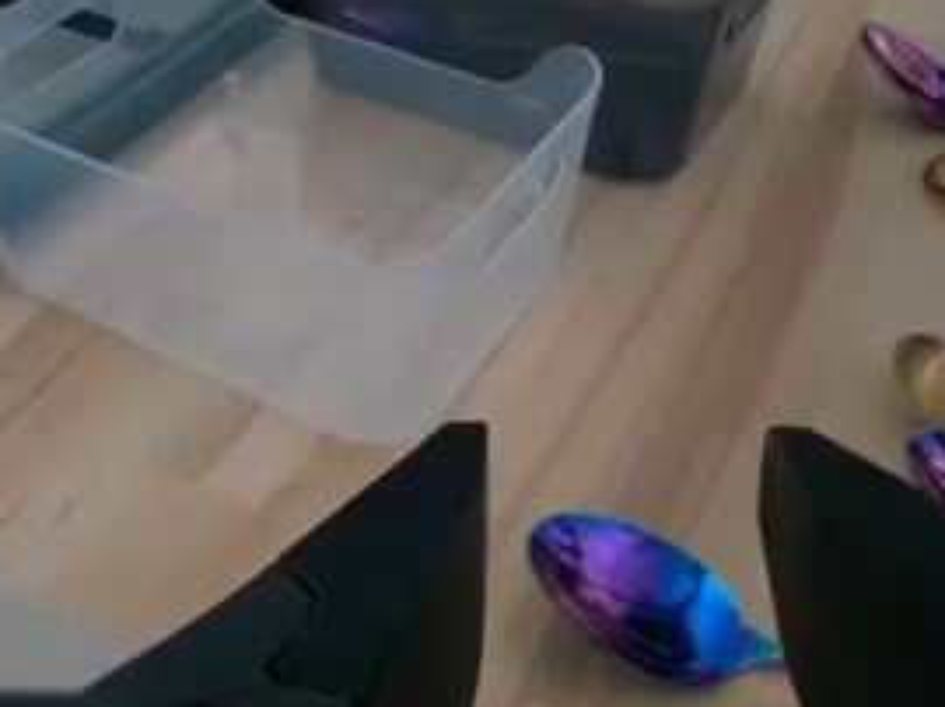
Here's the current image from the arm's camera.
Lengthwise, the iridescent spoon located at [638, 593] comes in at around 2.7 inches.
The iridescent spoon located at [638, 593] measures 1.3 inches across.
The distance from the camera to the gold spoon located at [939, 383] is 14.4 inches.
